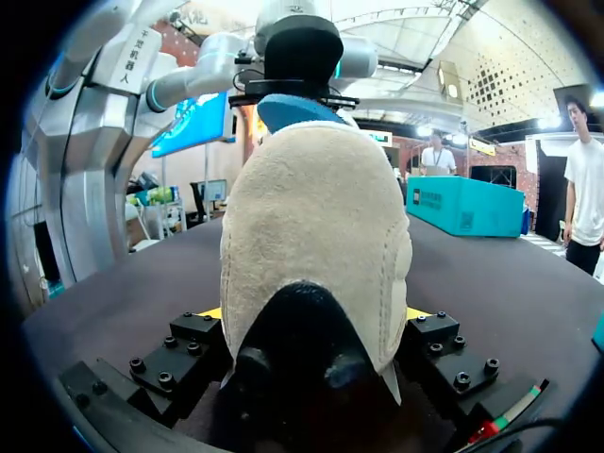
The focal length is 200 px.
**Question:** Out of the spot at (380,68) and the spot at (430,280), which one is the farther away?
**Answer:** the spot at (380,68)

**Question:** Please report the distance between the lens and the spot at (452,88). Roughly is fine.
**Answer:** 145 in

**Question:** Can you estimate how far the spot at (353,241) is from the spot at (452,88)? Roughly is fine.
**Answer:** 275 in

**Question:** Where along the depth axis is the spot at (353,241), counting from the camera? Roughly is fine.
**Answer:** 2 in

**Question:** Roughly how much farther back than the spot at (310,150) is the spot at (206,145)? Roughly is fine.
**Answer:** 48 in

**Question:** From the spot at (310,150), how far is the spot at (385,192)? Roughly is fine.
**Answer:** 1 in

